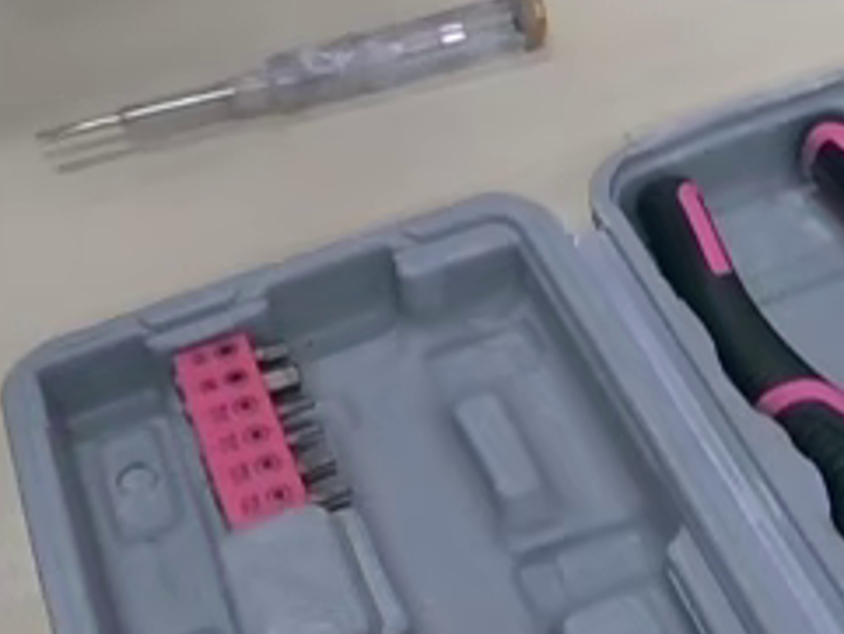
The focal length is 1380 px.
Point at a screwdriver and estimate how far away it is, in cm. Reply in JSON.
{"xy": [379, 61], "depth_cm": 34.5}
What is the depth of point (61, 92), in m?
0.364
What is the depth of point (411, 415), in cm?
27.3
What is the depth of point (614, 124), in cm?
32.1
